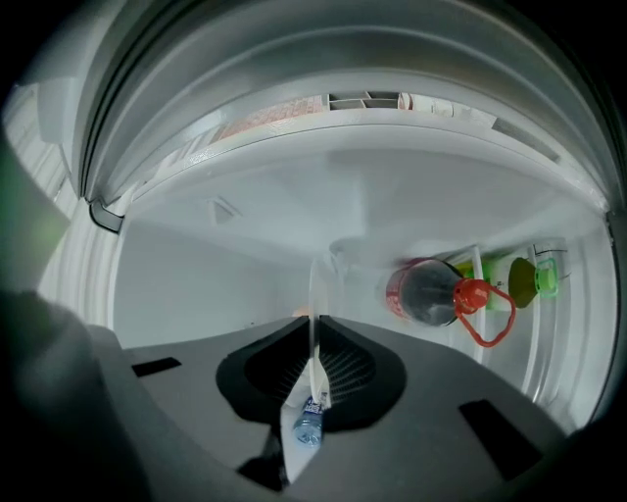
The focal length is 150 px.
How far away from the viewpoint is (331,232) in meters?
0.141

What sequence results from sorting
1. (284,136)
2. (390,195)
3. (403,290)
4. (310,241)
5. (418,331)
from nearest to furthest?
(284,136) < (390,195) < (310,241) < (403,290) < (418,331)

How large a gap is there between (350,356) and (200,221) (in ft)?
0.535

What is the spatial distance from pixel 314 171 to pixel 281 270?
40.6cm

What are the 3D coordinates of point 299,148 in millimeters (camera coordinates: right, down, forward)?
(-7, -45, 60)

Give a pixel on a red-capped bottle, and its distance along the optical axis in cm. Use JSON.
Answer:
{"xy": [432, 292], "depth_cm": 15.5}

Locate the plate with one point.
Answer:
(315, 284)

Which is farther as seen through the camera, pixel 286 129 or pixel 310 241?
pixel 310 241

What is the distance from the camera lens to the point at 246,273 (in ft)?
0.993

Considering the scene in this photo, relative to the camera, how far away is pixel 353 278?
0.434m

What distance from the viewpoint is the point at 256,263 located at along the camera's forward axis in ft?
1.050

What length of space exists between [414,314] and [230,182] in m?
0.249

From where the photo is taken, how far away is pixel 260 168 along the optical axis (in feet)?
0.223

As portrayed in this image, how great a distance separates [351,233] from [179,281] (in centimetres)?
22.5

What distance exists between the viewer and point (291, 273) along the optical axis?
1.497ft

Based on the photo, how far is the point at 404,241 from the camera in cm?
15.1

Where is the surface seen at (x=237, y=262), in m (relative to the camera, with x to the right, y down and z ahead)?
(-0.152, 0.029, 0.273)

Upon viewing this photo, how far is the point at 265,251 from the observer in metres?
0.220

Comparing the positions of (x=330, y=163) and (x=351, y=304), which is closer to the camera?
(x=330, y=163)
